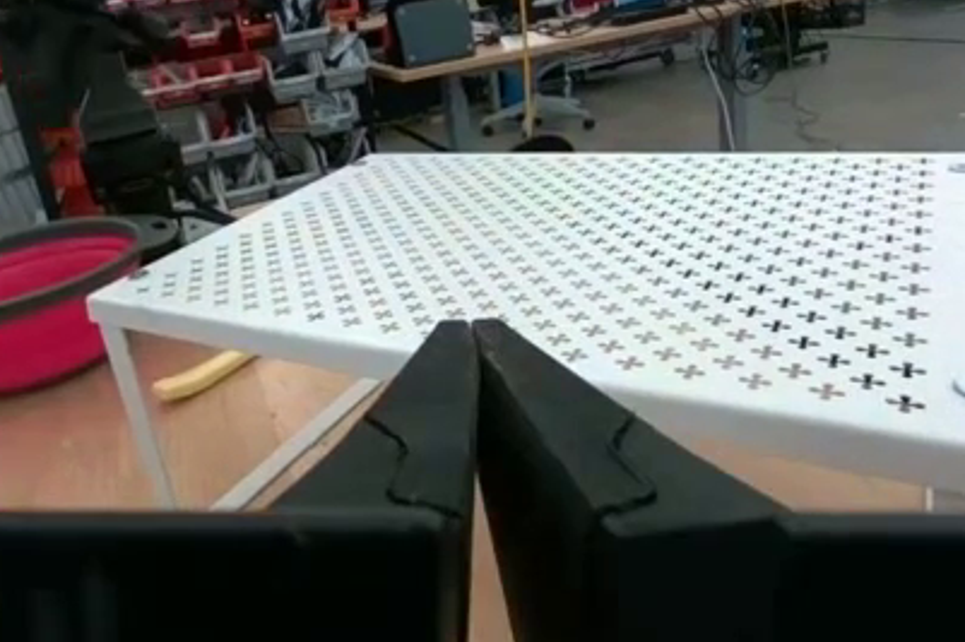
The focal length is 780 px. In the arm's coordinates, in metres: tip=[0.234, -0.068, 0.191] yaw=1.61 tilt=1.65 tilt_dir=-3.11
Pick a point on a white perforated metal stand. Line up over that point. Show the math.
White perforated metal stand: at (764, 289)
Spot straight below the gripper: below the image
Error right in the image: about 0.098 m
Error up in the image: about 0.129 m
Image right, in the arm's axes = (cos(yaw), sin(yaw)) = (cos(1.61), sin(1.61)) = (-0.039, 0.999)
Image up, in the arm's axes = (-sin(yaw), cos(yaw)) = (-0.999, -0.039)
Move = error right * image right + error up * image up = 0.098 * (-0.039, 0.999) + 0.129 * (-0.999, -0.039) = (-0.133, 0.093) m
Goal = tip + move = (0.234, -0.068) + (-0.133, 0.093) = (0.101, 0.025) m
Length of the move = sqrt((-0.133)^2 + 0.093^2) = 0.162 m
Lined up already (within 0.02 m)? 0.162 >= 0.02, so no
